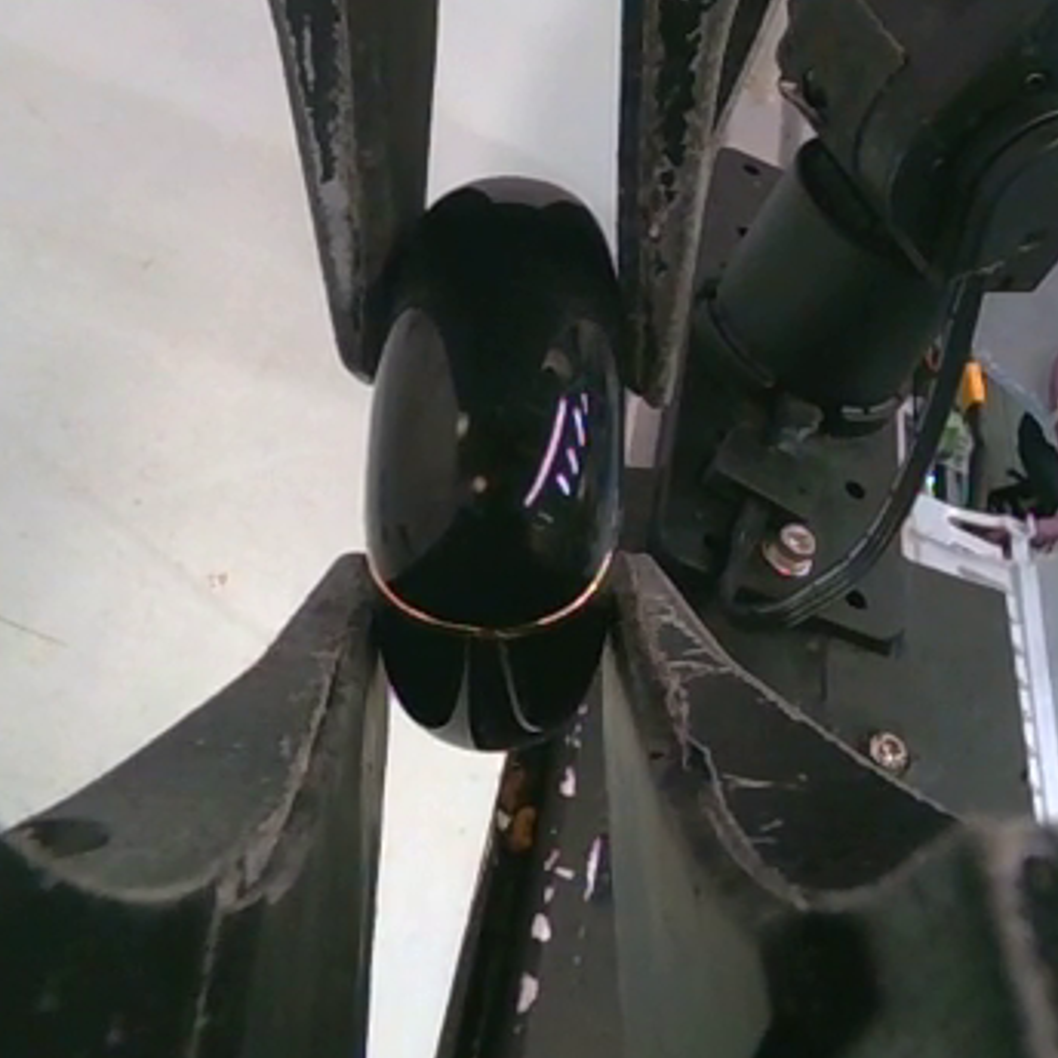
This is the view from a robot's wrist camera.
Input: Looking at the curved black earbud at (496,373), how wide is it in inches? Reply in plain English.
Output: Just about 0.9in.
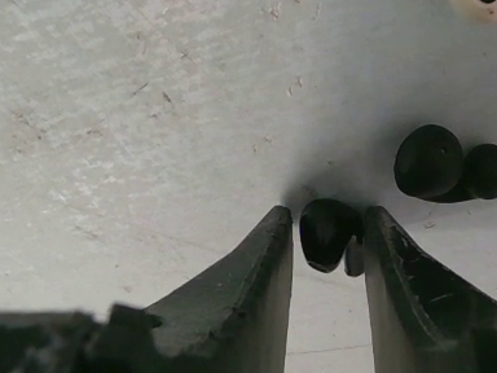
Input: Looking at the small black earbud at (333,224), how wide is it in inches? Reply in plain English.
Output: Just about 0.7in.
